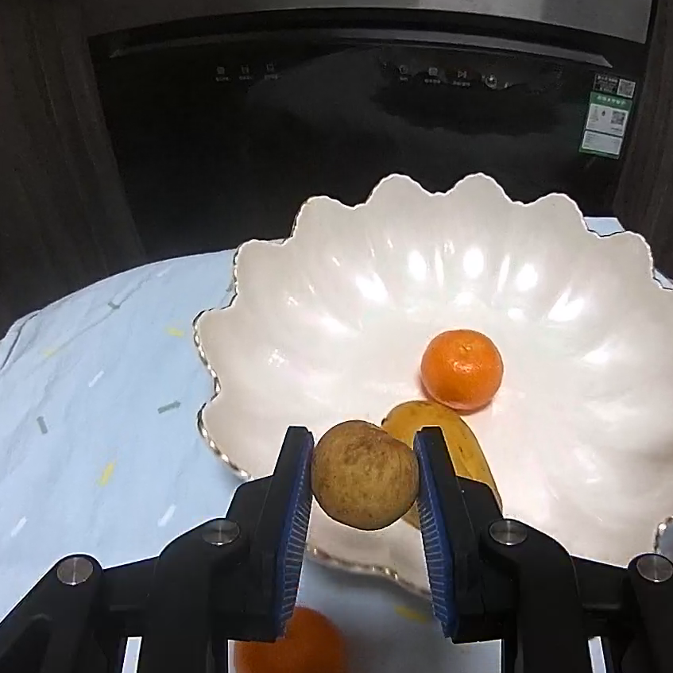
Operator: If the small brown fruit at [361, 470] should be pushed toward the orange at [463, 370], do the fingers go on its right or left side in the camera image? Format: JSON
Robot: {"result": "left"}
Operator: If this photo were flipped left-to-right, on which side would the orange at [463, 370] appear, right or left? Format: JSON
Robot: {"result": "left"}
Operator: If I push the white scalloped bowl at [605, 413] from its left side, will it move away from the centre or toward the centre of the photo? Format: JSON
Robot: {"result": "away from the centre"}
